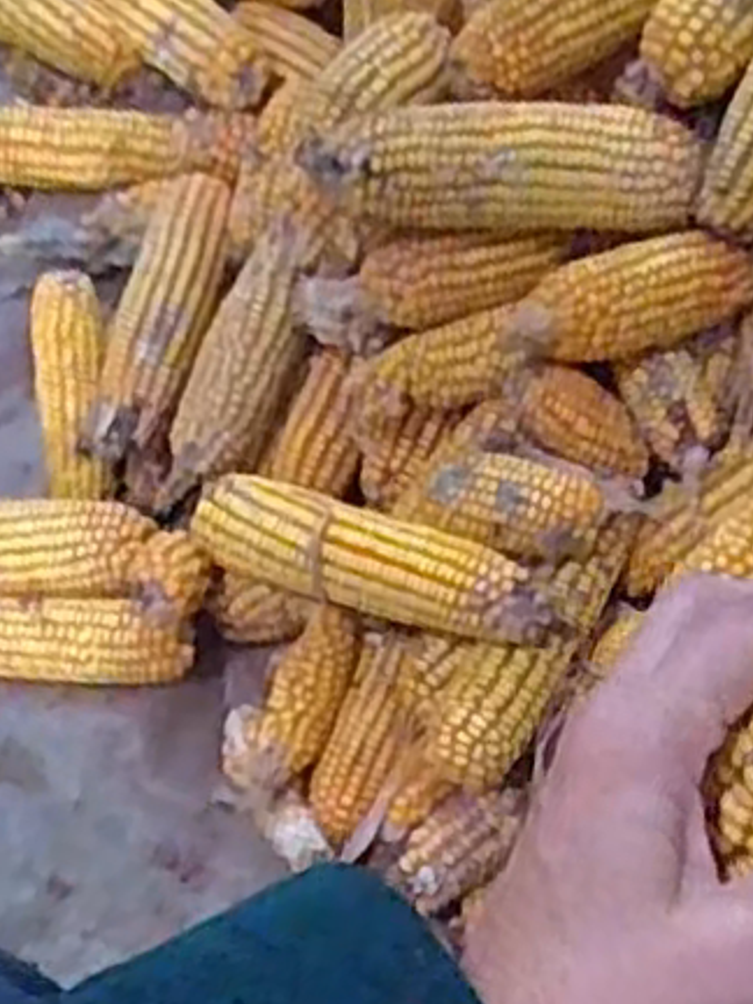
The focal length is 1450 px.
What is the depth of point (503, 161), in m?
0.628
